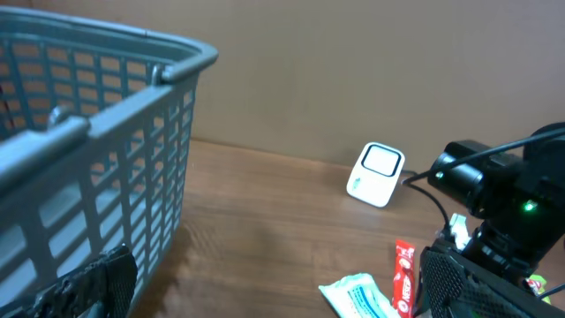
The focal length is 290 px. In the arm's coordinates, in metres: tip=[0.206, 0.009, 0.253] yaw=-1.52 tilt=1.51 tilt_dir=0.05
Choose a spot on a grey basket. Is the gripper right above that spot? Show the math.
Grey basket: pixel (93, 160)
Going straight down, the gripper lands: below the picture
Error right in the picture ≈ -0.100 m
Error up in the picture ≈ 0.064 m
Picture right, in the arm's axes = (cos(yaw), sin(yaw)) = (cos(-1.52), sin(-1.52)) = (0.051, -0.999)
Picture up, in the arm's axes = (-sin(yaw), cos(yaw)) = (0.999, 0.051)
Move = error right * picture right + error up * picture up = -0.100 * (0.051, -0.999) + 0.064 * (0.999, 0.051) = (0.059, 0.103) m
New position = tip + move = (0.206, 0.009) + (0.059, 0.103) = (0.265, 0.112) m
Distance to move = sqrt(0.059^2 + 0.103^2) = 0.119 m
Lined up (within 0.02 m)? 0.119 >= 0.02, so no
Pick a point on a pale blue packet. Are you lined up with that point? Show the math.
Pale blue packet: pixel (356, 299)
Going straight down, the gripper lands: below the picture
Error right in the picture ≈ 0.137 m
Error up in the picture ≈ 0.166 m
Picture right, in the arm's axes = (cos(yaw), sin(yaw)) = (cos(-1.52), sin(-1.52)) = (0.051, -0.999)
Picture up, in the arm's axes = (-sin(yaw), cos(yaw)) = (0.999, 0.051)
Move = error right * picture right + error up * picture up = 0.137 * (0.051, -0.999) + 0.166 * (0.999, 0.051) = (0.173, -0.128) m
New position = tip + move = (0.206, 0.009) + (0.173, -0.128) = (0.379, -0.119) m
Distance to move = sqrt(0.173^2 + (-0.128)^2) = 0.215 m
Lined up (within 0.02 m)? 0.215 >= 0.02, so no
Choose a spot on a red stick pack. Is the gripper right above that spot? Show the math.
Red stick pack: pixel (403, 299)
Going straight down, the gripper lands: below the picture
Error right in the picture ≈ 0.213 m
Error up in the picture ≈ 0.183 m
Picture right, in the arm's axes = (cos(yaw), sin(yaw)) = (cos(-1.52), sin(-1.52)) = (0.051, -0.999)
Picture up, in the arm's axes = (-sin(yaw), cos(yaw)) = (0.999, 0.051)
Move = error right * picture right + error up * picture up = 0.213 * (0.051, -0.999) + 0.183 * (0.999, 0.051) = (0.194, -0.203) m
New position = tip + move = (0.206, 0.009) + (0.194, -0.203) = (0.400, -0.194) m
Distance to move = sqrt(0.194^2 + (-0.203)^2) = 0.281 m
Lined up (within 0.02 m)? 0.281 >= 0.02, so no
